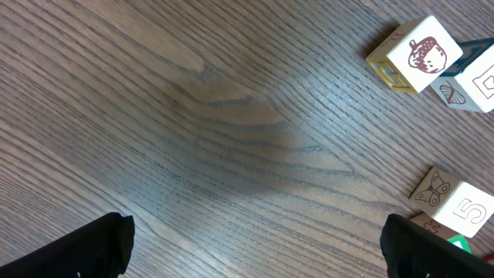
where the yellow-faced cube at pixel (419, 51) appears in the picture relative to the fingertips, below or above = Above
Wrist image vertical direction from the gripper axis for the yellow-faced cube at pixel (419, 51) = Up
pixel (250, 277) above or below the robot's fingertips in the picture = Below
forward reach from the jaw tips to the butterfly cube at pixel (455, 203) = 54 mm
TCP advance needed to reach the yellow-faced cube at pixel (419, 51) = 75 mm
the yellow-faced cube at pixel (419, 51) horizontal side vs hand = Right
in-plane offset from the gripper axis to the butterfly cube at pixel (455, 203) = 134 mm right; 34 mm down
